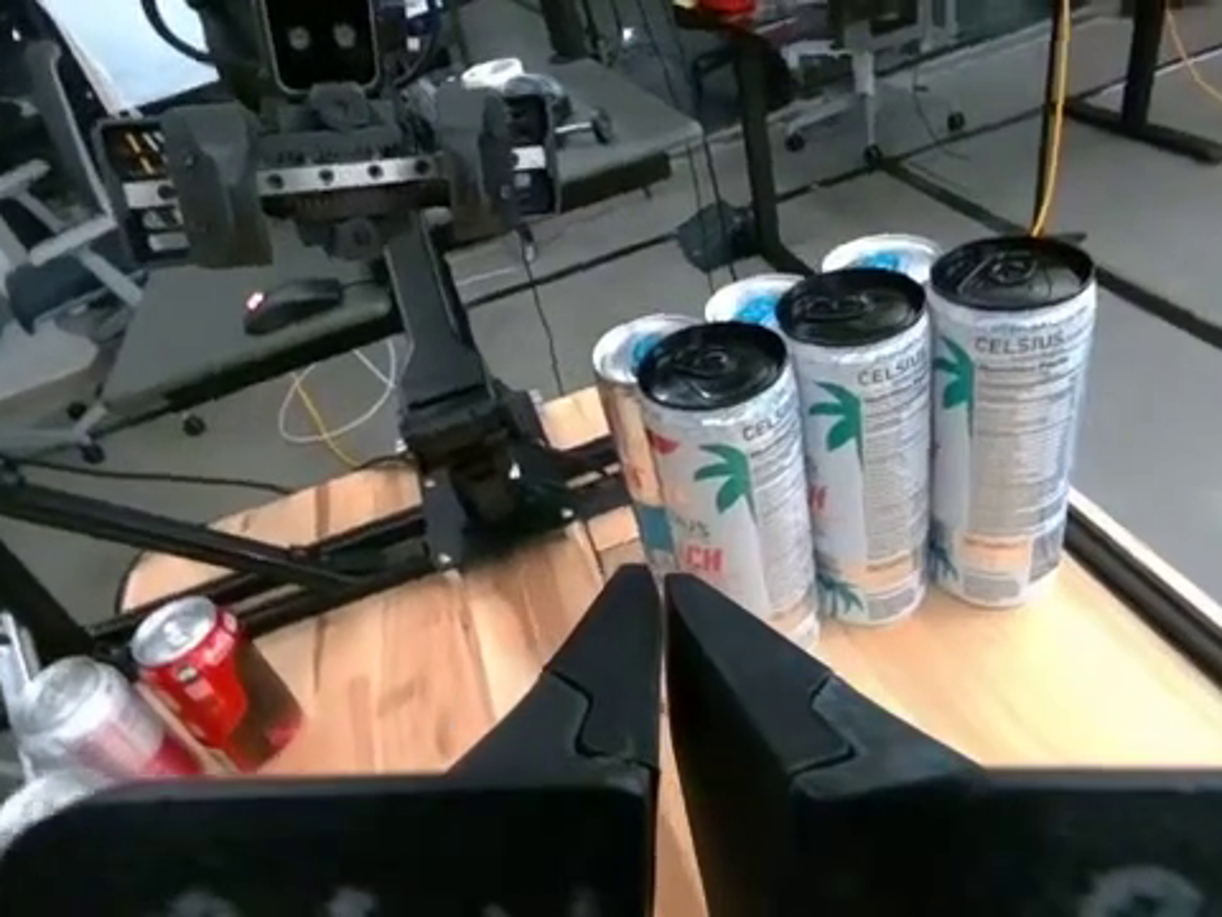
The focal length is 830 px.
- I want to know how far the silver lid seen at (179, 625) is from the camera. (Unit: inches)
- 20.9in
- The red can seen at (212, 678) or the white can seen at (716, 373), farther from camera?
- the red can
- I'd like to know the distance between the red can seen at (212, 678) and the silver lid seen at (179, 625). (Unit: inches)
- 1.6in
